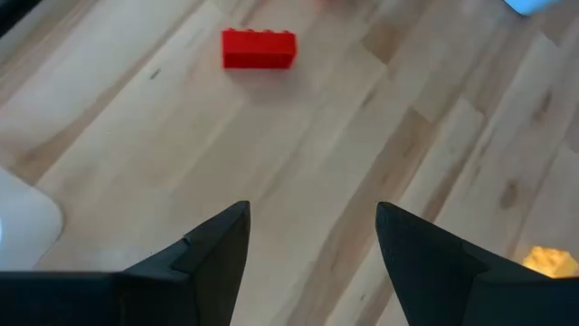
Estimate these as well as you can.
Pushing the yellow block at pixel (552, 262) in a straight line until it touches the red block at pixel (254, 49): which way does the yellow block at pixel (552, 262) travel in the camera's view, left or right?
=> left
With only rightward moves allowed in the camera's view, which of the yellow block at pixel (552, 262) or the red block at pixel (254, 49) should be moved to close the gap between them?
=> the red block
